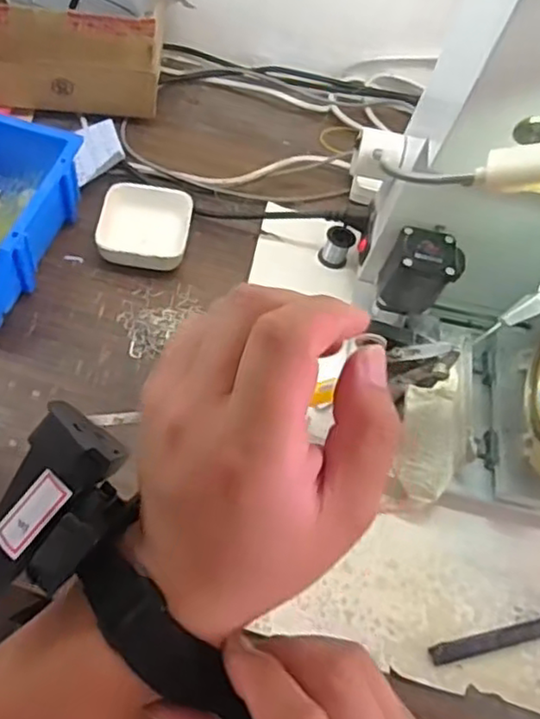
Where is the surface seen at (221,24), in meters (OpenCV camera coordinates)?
(-0.057, -0.393, 0.714)

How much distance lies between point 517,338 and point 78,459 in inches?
16.22

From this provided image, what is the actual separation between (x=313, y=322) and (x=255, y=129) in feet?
1.81

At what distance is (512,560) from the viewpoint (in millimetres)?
525

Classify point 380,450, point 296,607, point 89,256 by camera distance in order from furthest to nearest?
point 89,256 > point 296,607 > point 380,450

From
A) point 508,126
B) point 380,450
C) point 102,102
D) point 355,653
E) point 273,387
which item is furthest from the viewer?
point 102,102

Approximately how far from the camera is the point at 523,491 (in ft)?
1.68

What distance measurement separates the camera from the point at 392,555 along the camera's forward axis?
0.50 metres

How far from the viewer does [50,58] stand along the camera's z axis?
0.59 meters

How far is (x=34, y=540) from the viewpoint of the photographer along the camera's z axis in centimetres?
24.8

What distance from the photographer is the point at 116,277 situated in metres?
0.57

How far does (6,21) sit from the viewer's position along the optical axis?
21.36 inches

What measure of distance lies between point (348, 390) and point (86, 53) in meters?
0.51

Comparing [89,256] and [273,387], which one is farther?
[89,256]

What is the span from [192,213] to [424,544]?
1.105ft

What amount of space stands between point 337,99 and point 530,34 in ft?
1.34

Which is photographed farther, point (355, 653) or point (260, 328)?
point (355, 653)

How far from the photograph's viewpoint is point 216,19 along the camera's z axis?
71.0 cm

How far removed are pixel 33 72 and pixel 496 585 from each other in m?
0.60

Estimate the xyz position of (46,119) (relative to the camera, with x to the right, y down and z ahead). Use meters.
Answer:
(-0.248, -0.267, 0.662)

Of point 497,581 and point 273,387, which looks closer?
point 273,387

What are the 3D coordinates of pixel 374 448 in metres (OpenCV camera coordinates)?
(0.035, 0.030, 0.240)

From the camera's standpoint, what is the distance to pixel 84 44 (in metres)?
0.58
